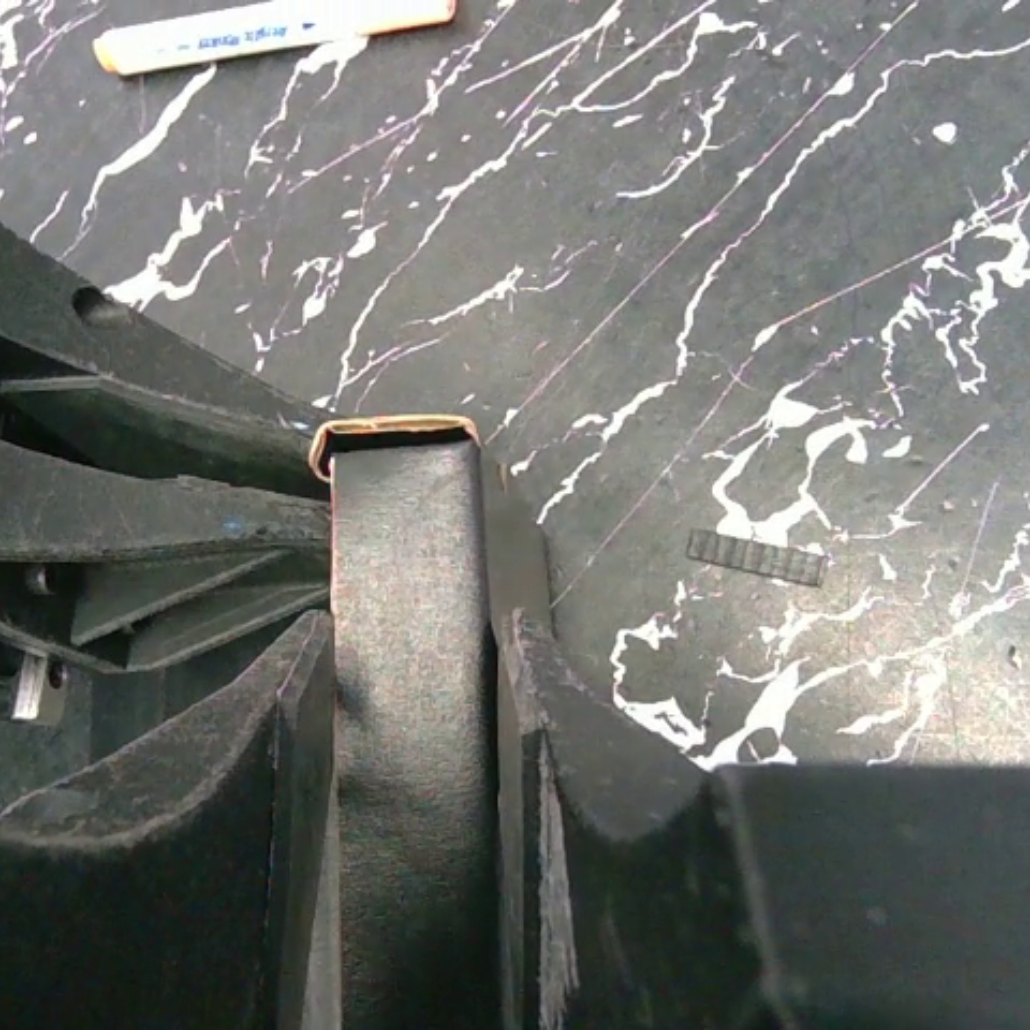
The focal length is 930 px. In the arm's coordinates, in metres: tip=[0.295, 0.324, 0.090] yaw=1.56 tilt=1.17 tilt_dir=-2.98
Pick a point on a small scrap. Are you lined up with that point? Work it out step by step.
Small scrap: pixel (732, 552)
Where the gripper would land if lowered straight down: (416, 634)
Gap right in the image ≈ 0.045 m
Gap up in the image ≈ 0.025 m
Image right, in the arm's axes = (cos(yaw), sin(yaw)) = (cos(1.56), sin(1.56)) = (0.011, 1.000)
Image up, in the arm's axes = (-sin(yaw), cos(yaw)) = (-1.000, 0.011)
Move = gap right * image right + gap up * image up = 0.045 * (0.011, 1.000) + 0.025 * (-1.000, 0.011) = (-0.025, 0.045) m
New position = tip + move = (0.295, 0.324) + (-0.025, 0.045) = (0.270, 0.369) m
Distance to move = sqrt((-0.025)^2 + 0.045^2) = 0.051 m
Lined up (within 0.02 m)? 0.051 >= 0.02, so no
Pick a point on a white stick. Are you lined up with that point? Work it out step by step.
White stick: pixel (151, 52)
Where the gripper would land if lowered straight down: (416, 634)
Gap right in the image ≈ -0.119 m
Gap up in the image ≈ 0.201 m
Image right, in the arm's axes = (cos(yaw), sin(yaw)) = (cos(1.56), sin(1.56)) = (0.011, 1.000)
Image up, in the arm's axes = (-sin(yaw), cos(yaw)) = (-1.000, 0.011)
Move = gap right * image right + gap up * image up = -0.119 * (0.011, 1.000) + 0.201 * (-1.000, 0.011) = (-0.202, -0.117) m
New position = tip + move = (0.295, 0.324) + (-0.202, -0.117) = (0.093, 0.207) m
Distance to move = sqrt((-0.202)^2 + (-0.117)^2) = 0.233 m
Lined up (within 0.02 m)? 0.233 >= 0.02, so no
